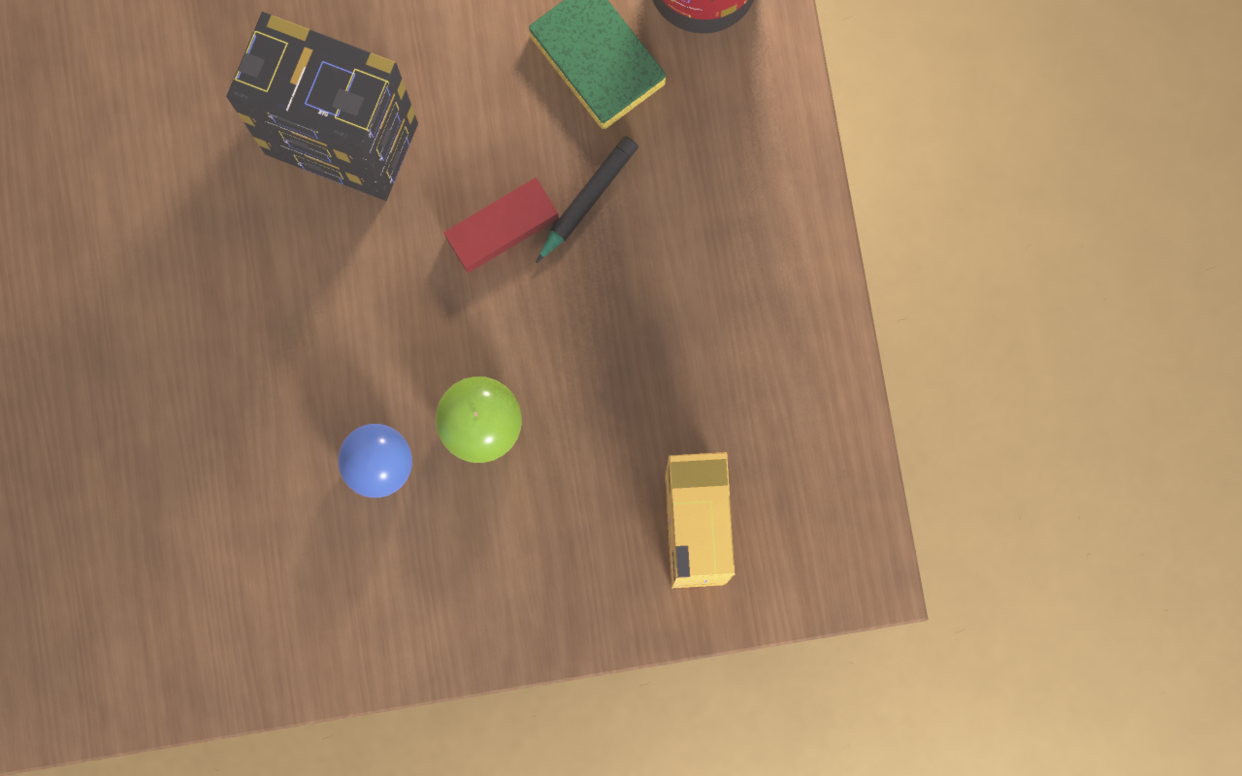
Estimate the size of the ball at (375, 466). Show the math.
Actual size ≈ 5.5 cm
Endpoints: (375, 424), (375, 497)
Size in pixels = 497 - 424 = 73 px
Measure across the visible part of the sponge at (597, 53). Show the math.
Actual size ≈ 6.7 cm
Endpoints: (564, 80), (630, 28)
Size in pixels = √((630 - 564)² + (80 - 28)²) = 84 px
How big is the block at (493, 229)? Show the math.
Actual size ≈ 8.4 cm
Endpoints: (455, 253), (547, 197)
Size in pixels = √((547 - 455)² + (253 - 197)²) = 108 px
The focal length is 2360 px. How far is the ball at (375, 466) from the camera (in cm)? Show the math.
Depth = focal length · actual size / size in pixels = 2360 · 5.5 / 73 = 177.8 cm
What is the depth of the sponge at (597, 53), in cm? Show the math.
Depth = focal length · actual size / size in pixels = 2360 · 6.7 / 84 = 188.2 cm
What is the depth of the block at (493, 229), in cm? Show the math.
Depth = focal length · actual size / size in pixels = 2360 · 8.4 / 108 = 183.6 cm
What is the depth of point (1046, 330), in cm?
261.1
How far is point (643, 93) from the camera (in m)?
1.851
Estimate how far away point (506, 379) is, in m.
1.846
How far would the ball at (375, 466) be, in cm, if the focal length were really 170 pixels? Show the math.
Depth = focal length · actual size / size in pixels = 170 · 5.5 / 73 = 12.8 cm
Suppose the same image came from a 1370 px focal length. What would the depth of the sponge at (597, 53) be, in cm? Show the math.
Depth = focal length · actual size / size in pixels = 1370 · 6.7 / 84 = 109.3 cm
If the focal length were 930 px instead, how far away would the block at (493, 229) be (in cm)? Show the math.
Depth = focal length · actual size / size in pixels = 930 · 8.4 / 108 = 72.3 cm
